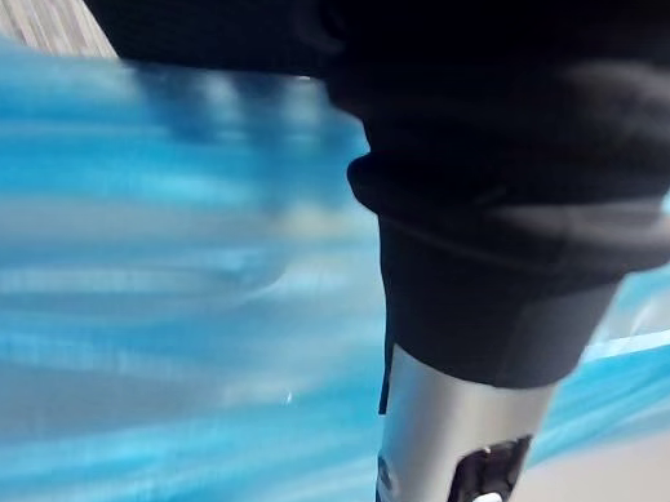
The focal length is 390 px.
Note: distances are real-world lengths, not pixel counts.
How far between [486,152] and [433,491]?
17.6cm

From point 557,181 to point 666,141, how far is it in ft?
0.120

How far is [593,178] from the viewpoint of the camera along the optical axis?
0.132 metres

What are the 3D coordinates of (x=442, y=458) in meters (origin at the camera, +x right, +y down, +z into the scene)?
(0.055, 0.106, 0.196)

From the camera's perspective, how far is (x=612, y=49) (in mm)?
113

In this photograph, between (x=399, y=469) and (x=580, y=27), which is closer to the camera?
(x=580, y=27)

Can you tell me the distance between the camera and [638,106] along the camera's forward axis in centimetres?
11.9

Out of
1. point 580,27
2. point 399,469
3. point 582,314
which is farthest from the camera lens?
point 399,469

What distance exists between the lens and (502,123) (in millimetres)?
131

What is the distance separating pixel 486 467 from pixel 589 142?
16.0cm

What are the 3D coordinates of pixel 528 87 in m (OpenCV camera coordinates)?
(0.063, -0.053, 0.124)

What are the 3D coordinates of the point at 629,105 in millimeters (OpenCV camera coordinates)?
(93, -46, 119)

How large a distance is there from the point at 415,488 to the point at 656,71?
21.4 cm

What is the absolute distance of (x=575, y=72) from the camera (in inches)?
4.64

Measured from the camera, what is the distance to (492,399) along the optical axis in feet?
0.581

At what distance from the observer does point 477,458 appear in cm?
19.1

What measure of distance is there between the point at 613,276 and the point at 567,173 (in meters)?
0.049

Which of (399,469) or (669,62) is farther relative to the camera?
(399,469)

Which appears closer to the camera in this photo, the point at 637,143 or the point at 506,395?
the point at 637,143

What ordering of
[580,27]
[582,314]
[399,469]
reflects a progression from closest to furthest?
[580,27] < [582,314] < [399,469]

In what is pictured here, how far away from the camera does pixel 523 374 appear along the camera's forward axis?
0.555ft

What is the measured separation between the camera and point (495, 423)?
18.3 centimetres

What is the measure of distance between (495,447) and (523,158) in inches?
5.56
